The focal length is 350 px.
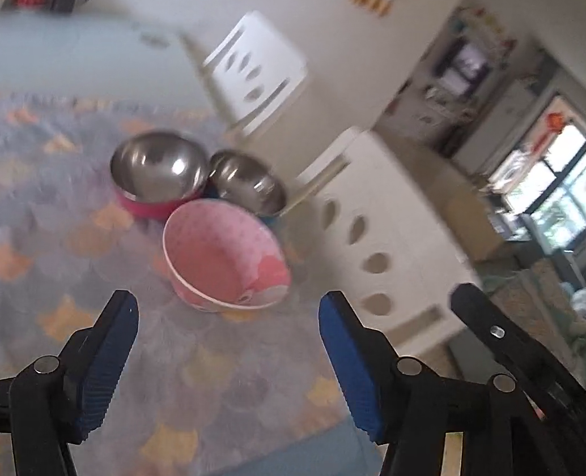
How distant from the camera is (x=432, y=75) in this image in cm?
367.4

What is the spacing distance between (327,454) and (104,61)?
799mm

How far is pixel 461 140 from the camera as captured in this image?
15.832 feet

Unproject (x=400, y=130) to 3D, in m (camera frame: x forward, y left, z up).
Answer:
(4.175, -1.425, 1.326)

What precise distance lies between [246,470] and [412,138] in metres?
4.712

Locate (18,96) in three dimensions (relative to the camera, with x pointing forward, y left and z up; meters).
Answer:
(0.396, 0.433, 0.225)

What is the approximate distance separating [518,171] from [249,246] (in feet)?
18.263

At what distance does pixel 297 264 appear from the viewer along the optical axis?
1.642 feet

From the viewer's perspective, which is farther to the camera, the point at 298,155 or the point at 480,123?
the point at 480,123

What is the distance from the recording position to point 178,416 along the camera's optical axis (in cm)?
28.6

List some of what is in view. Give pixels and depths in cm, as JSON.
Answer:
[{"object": "pink bowl", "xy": [224, 262], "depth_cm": 41.9}]

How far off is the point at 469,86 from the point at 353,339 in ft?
16.692

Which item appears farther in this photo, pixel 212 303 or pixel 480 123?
pixel 480 123

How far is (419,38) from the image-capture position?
135.1 centimetres

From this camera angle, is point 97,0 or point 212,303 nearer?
point 212,303

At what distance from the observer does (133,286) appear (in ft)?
1.121

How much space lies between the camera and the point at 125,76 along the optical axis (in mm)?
593

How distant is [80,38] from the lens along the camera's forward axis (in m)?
0.602
